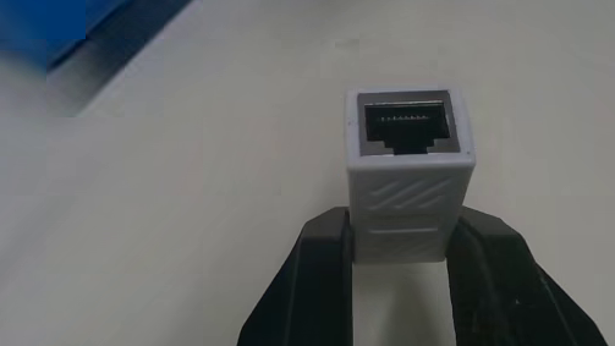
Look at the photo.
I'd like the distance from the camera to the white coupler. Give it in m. 0.078 metres
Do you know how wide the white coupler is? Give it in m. 0.020 metres
